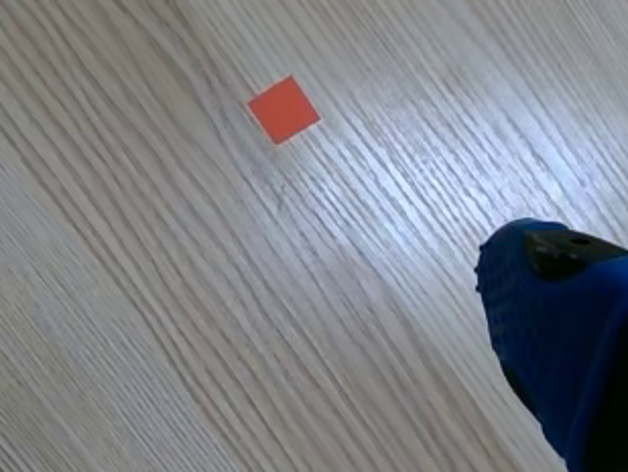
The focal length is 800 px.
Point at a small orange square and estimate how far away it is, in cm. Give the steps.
Position in the image: (283, 112)
Endpoints: (268, 88), (297, 132)
Size in pixels = √((297 - 268)² + (132 - 88)²) = 53 px
True size ≈ 1.9 cm
Depth = focal length × true size / size in pixels = 800 × 1.9 / 53 = 28.7 cm
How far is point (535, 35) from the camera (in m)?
0.318
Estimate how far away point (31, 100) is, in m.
0.274
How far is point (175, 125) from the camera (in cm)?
28.4
